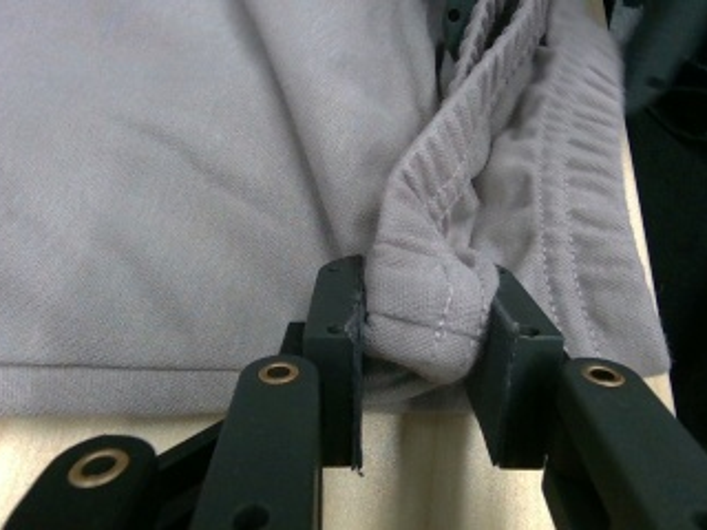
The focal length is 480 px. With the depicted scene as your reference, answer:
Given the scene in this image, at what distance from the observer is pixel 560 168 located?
0.376 ft

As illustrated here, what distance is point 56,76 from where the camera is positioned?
0.13 meters

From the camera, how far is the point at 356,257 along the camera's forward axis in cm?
9.7

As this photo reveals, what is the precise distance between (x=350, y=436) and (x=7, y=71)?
133mm

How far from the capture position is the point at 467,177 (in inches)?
4.32

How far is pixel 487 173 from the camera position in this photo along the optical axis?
11.5 centimetres

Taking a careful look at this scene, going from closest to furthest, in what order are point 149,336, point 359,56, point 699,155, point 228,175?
point 149,336
point 228,175
point 359,56
point 699,155

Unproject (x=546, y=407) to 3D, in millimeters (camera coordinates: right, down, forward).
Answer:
(29, 22, 72)

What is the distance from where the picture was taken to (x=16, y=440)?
9.2 cm

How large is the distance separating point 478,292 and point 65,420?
0.261 ft

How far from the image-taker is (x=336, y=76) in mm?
128

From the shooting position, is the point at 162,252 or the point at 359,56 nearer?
the point at 162,252

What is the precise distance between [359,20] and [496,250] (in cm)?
9.0

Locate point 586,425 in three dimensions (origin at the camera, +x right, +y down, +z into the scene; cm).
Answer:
(2.8, 1.9, 5.6)

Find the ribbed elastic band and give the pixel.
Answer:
(431, 299)

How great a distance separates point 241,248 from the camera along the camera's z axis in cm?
10.4

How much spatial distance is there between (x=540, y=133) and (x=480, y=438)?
7.6 cm

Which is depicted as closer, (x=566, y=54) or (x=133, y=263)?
(x=133, y=263)
